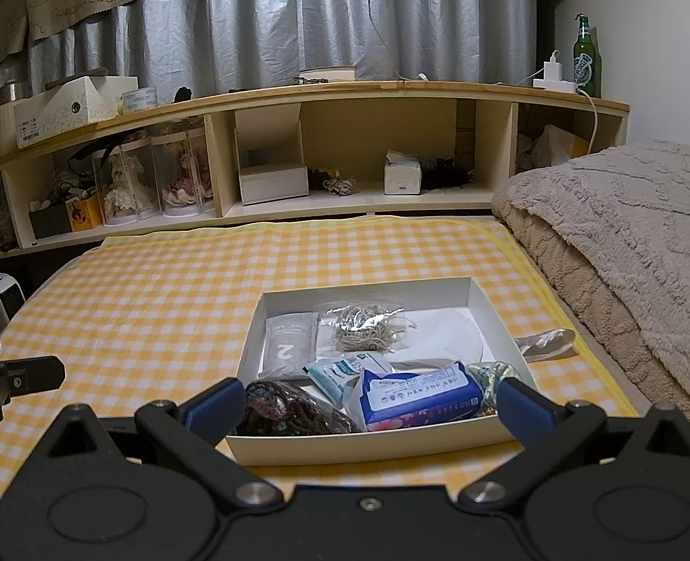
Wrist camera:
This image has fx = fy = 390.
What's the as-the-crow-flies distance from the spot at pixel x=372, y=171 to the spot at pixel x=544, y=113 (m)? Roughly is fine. approx. 0.56 metres
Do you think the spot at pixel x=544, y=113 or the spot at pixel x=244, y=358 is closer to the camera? the spot at pixel x=244, y=358
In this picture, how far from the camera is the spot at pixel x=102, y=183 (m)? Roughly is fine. approx. 0.91 metres
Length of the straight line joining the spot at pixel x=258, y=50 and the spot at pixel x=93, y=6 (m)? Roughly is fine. approx. 0.62 metres
